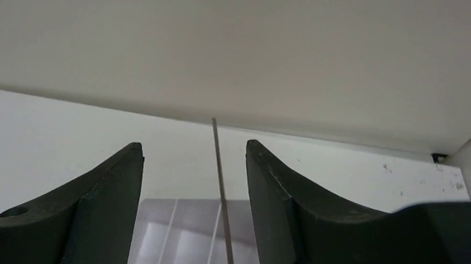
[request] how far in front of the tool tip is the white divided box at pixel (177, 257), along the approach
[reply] 3.8 centimeters.
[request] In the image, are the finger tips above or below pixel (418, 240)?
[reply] Above.
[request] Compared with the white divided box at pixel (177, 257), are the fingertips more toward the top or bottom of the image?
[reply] Top.
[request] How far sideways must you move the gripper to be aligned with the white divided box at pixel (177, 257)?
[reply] Left by 3.1 centimeters.
